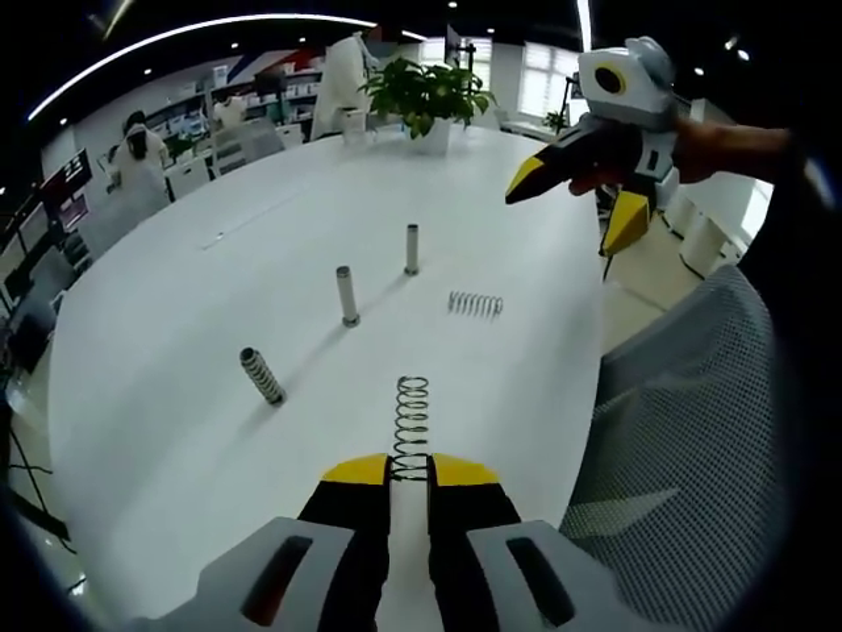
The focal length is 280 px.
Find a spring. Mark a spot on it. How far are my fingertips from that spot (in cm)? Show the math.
Where the fingertips would meet: pixel (422, 459), depth ≈ 11.6 cm
Spring: pixel (466, 303), depth ≈ 27.7 cm
Forward = object depth - fingertip depth = 27.7 - 11.6 = 16.1 cm
Right of the fingertips ≈ 4.9 cm
Down from the fingertips ≈ -8.4 cm
Total distance = sqrt(forward^2 + right^2 + down^2) = sqrt(16.1^2 + 4.9^2 + (-8.4)^2) = 18.8 cm
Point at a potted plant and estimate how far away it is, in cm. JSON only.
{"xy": [430, 98], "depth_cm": 57.4}
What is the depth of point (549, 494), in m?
0.152
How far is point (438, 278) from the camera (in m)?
0.303
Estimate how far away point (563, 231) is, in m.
0.415
